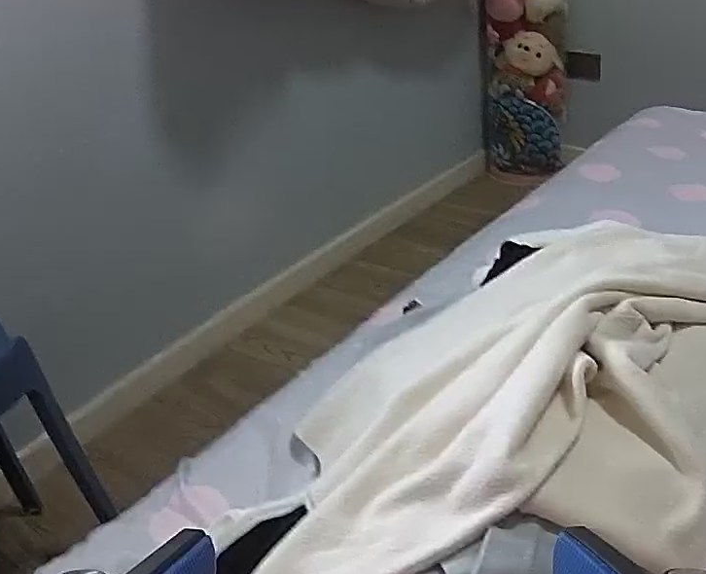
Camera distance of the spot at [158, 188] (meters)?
Approximately 1.390 m.

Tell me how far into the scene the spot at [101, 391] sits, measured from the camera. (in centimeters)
That's 138.8 cm.

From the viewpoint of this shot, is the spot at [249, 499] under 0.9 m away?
Yes.

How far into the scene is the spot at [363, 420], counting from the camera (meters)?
About 0.542 m.

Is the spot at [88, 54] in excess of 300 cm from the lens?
No.

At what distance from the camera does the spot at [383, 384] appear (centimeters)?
Roughly 56.6 cm.

